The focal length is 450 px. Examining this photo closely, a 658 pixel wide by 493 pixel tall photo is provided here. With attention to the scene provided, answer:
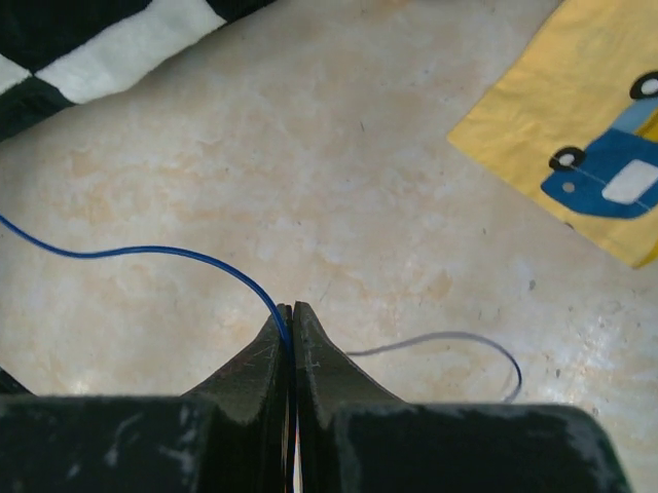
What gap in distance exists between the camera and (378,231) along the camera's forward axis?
321 mm

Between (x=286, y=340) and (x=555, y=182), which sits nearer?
(x=286, y=340)

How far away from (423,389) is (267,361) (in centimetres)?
24.3

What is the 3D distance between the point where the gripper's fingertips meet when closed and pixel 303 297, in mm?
193

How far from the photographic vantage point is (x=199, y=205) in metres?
0.372

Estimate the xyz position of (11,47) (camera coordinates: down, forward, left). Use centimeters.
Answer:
(-13.8, 29.4, 22.0)

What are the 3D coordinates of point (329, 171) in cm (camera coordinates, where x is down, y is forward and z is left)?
(-5.6, 33.3, 0.0)

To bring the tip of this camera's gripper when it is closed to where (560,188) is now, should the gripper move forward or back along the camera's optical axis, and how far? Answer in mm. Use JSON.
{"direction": "forward", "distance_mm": 102}

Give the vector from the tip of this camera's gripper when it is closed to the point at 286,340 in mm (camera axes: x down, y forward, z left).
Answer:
(1, -41, -2)

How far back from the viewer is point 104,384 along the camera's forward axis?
0.408 meters

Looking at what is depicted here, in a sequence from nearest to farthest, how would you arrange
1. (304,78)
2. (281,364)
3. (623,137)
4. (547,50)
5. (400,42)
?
(281,364), (623,137), (547,50), (400,42), (304,78)

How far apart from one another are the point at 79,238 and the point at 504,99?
38.7 centimetres

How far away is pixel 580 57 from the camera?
10.61 inches

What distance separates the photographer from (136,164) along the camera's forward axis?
395mm

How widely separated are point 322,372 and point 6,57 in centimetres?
35.0

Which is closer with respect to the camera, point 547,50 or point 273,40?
point 547,50

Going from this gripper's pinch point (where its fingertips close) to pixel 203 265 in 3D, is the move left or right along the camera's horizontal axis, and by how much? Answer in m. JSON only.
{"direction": "left", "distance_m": 0.095}

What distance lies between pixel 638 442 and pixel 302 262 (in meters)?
0.239

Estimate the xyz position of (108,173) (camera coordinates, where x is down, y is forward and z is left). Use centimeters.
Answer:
(-6.9, 40.6, 20.8)

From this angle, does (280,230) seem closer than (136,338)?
Yes

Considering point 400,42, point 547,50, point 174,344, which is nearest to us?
point 547,50

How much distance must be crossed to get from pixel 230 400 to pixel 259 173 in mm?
296

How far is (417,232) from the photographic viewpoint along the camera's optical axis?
0.312 metres

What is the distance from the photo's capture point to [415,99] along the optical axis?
1.025ft

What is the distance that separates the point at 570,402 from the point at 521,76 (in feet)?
0.675

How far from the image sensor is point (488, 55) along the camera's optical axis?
29.7 centimetres

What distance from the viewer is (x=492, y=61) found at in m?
0.296
